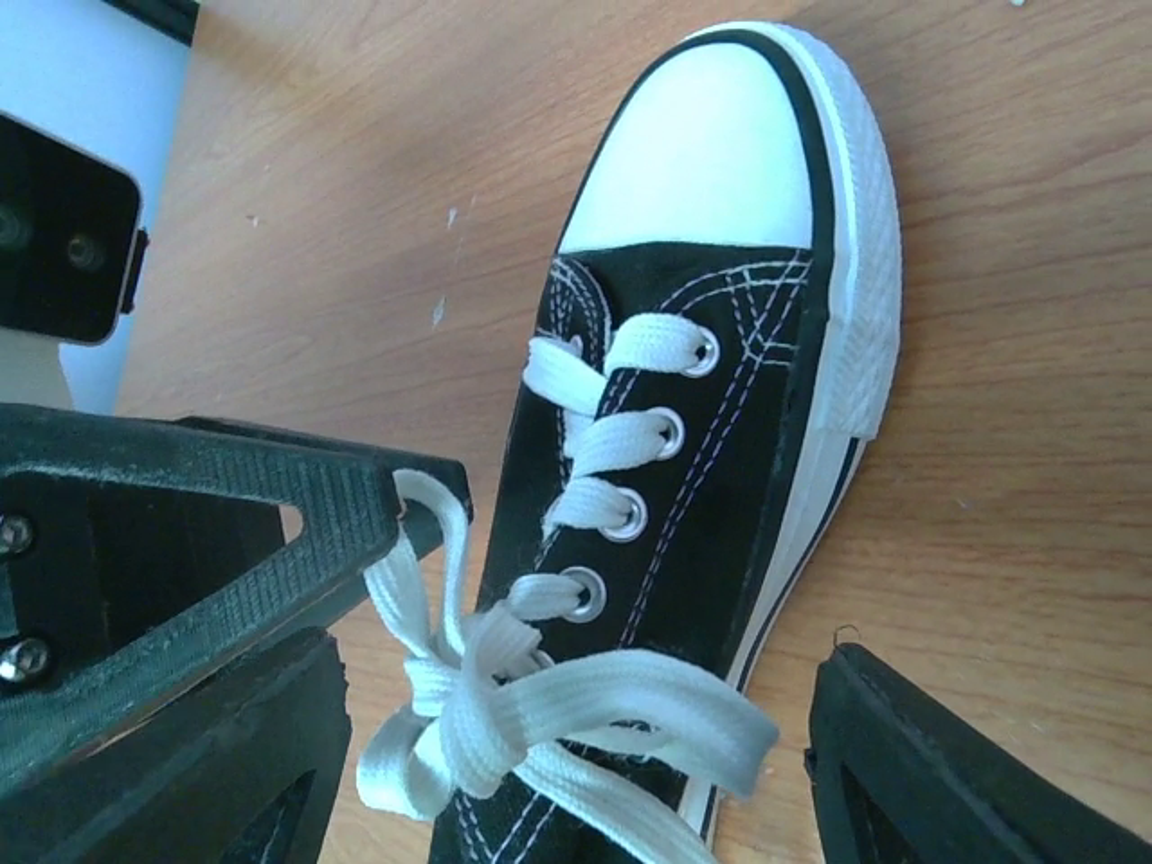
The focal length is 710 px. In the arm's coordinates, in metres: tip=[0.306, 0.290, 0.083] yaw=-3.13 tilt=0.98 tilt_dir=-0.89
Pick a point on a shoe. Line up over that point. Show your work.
Shoe: pixel (713, 342)
Going straight down, the gripper lands at: (584, 680)
Offset right in the picture ≈ 0.002 m
Offset up in the picture ≈ 0.059 m
Picture right, in the arm's axes = (cos(yaw), sin(yaw)) = (cos(-3.13), sin(-3.13)) = (-1.000, -0.012)
Picture up, in the arm's axes = (-sin(yaw), cos(yaw)) = (0.012, -1.000)
Move = offset right × picture right + offset up × picture up = 0.002 × (-1.000, -0.012) + 0.059 × (0.012, -1.000) = (-0.001, -0.059) m
Goal = tip + move = (0.306, 0.290) + (-0.001, -0.059) = (0.305, 0.231) m
Distance to move = √((-0.001)² + (-0.059)²) = 0.059 m
Already lined up (within 0.02 m)? 0.059 ≥ 0.02, so no
